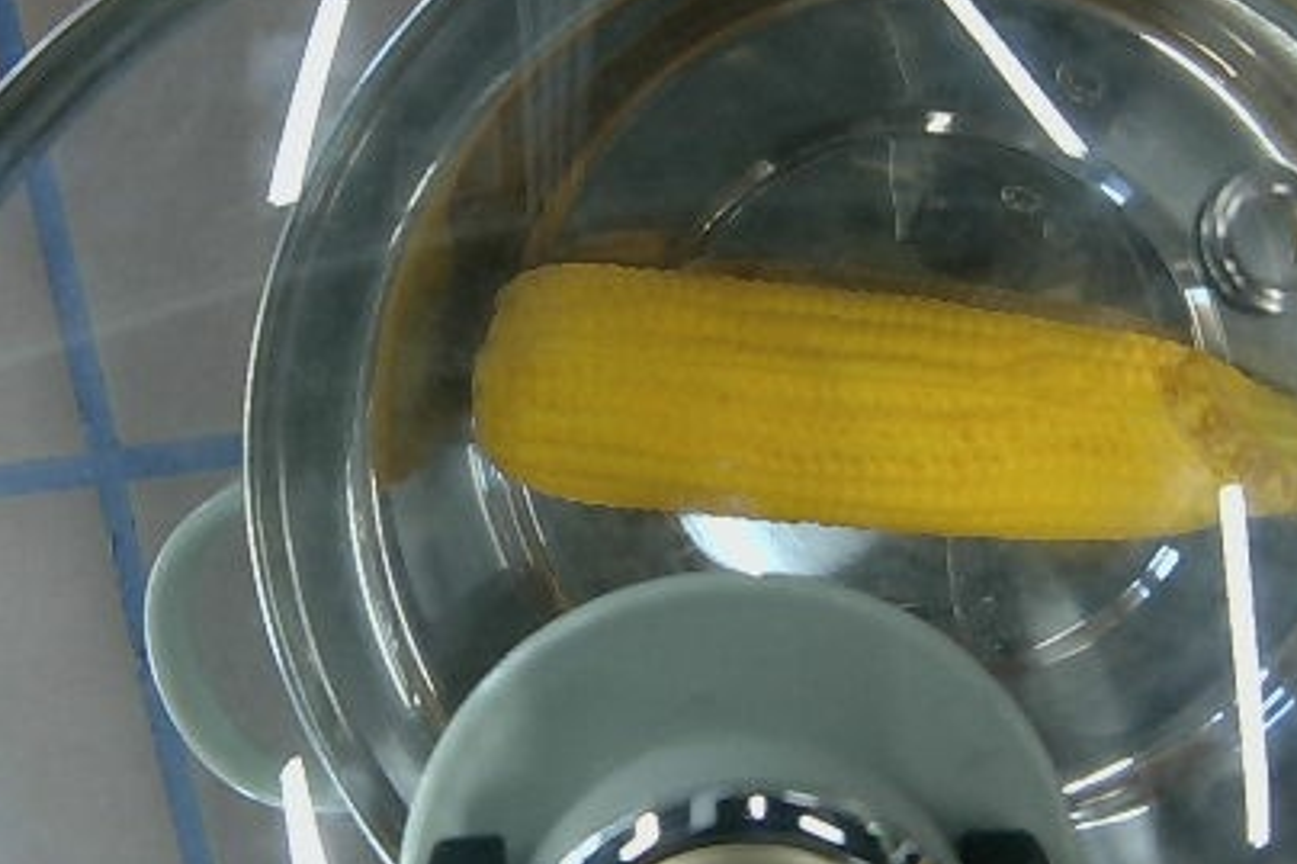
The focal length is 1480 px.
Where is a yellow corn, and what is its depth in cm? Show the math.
Location: (659, 390)
Opposite edges: (914, 533), (935, 299)
Apparent span = √((935 − 914)² + (533 − 299)²) = 235 px
Physical span ≈ 4.1 cm
Distance from the camera = focal length × physical span ÷ apparent span = 1480 × 4.1 ÷ 235 = 25.8 cm
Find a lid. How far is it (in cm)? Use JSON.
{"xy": [1044, 78], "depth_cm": 23.7}
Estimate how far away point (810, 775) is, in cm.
14.0
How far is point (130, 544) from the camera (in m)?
0.429
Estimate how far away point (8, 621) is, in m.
0.416
